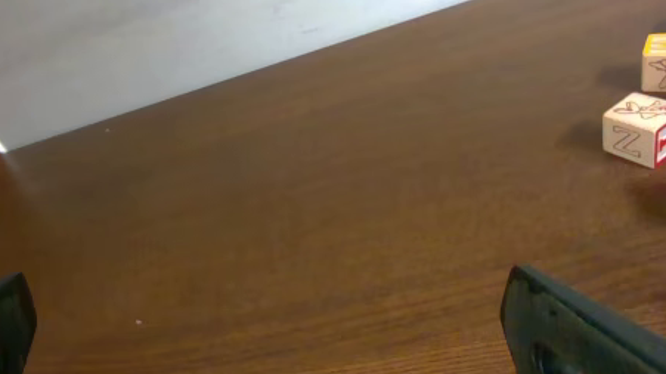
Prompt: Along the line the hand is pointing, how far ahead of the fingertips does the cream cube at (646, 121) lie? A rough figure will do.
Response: about 182 mm

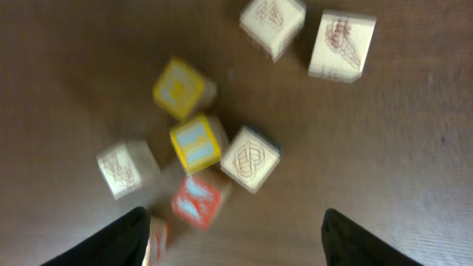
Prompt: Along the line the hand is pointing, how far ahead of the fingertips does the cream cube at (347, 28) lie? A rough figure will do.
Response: about 85 mm

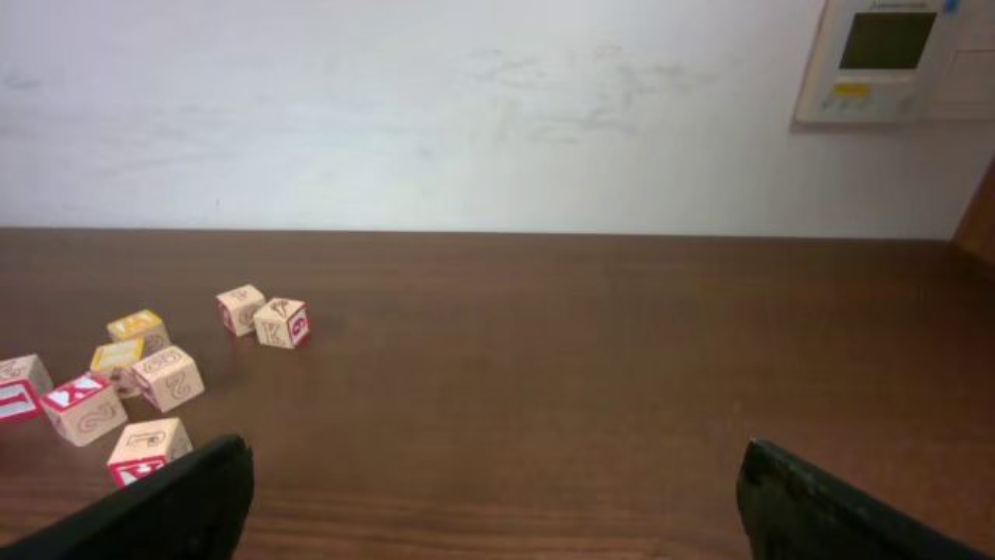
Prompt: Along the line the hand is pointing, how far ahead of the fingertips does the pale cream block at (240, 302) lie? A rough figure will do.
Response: about 306 mm

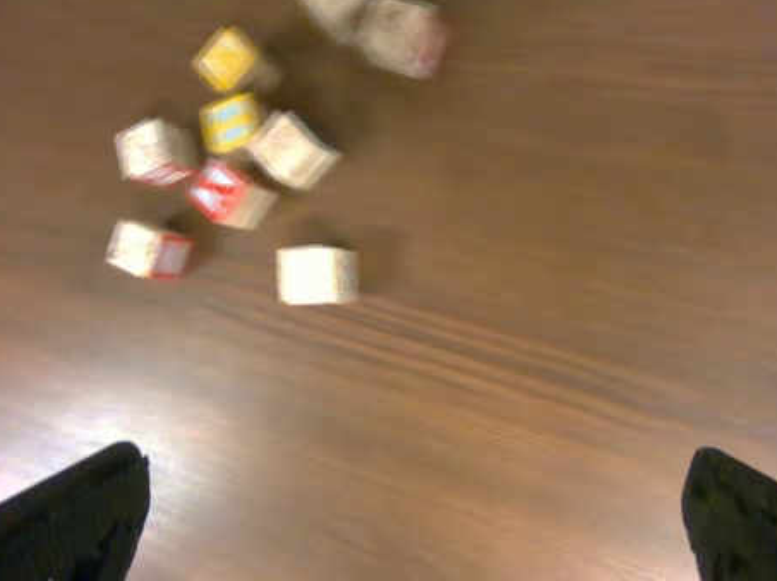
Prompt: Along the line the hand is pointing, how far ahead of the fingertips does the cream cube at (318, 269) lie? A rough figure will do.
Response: about 214 mm

